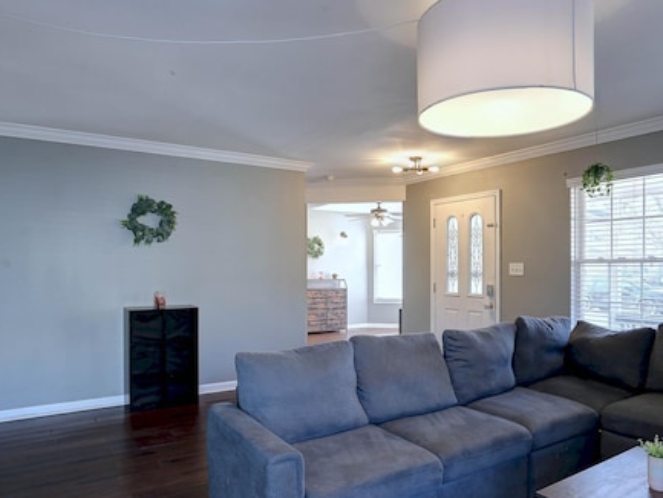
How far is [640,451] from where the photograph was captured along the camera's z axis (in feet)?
7.20

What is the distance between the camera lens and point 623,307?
4249 mm

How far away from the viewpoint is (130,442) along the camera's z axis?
370cm

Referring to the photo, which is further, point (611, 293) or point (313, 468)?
point (611, 293)

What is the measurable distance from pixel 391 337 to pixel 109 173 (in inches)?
131

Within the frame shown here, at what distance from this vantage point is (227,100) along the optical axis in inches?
141

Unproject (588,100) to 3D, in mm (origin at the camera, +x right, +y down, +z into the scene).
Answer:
(1054, -607, 1944)

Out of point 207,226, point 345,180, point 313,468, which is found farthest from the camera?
point 345,180

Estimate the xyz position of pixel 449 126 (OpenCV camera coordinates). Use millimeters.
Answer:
(566, -584, 2291)

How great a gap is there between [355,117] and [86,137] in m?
2.56

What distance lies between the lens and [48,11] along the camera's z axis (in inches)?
93.9

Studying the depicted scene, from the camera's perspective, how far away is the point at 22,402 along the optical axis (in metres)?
4.29

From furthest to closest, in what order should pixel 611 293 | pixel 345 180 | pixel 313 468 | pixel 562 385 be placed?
pixel 345 180
pixel 611 293
pixel 562 385
pixel 313 468

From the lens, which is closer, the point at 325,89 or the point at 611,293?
the point at 325,89

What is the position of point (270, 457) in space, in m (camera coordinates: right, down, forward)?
(-0.23, 0.80, 1.82)

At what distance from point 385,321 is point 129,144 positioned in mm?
6903

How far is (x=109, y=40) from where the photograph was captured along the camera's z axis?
2677mm

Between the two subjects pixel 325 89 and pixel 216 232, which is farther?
pixel 216 232

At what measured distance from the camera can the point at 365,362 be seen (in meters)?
2.76

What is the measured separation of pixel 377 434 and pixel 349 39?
2084 mm

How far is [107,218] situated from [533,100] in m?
4.00

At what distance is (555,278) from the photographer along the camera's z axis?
15.8ft

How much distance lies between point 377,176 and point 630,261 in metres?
3.40
